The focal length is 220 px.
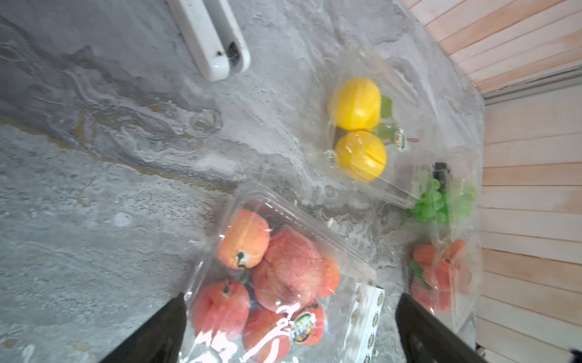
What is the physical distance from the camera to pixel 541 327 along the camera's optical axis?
55.6 centimetres

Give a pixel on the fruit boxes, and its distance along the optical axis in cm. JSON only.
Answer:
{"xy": [277, 278], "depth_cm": 17.3}

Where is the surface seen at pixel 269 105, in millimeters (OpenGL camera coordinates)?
(-23, 75, -230)

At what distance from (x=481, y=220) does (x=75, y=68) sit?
93.2cm

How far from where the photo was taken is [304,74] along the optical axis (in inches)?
10.15

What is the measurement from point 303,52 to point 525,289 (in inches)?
32.34

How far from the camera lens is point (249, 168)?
0.217 meters

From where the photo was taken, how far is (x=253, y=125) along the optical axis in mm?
220

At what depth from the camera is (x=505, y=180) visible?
64.4 centimetres

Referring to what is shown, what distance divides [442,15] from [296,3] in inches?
14.99

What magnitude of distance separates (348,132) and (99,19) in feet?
0.759

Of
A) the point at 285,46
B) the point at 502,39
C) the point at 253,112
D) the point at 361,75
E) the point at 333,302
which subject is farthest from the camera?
the point at 502,39

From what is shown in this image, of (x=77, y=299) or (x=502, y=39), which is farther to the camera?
(x=502, y=39)

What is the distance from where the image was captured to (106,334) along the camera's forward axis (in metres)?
0.152

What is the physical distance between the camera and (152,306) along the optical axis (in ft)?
0.552

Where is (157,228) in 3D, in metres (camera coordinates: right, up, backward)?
(-0.107, -0.036, -0.172)

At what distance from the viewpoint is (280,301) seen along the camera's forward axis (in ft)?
0.575

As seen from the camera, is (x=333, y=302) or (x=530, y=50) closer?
(x=333, y=302)
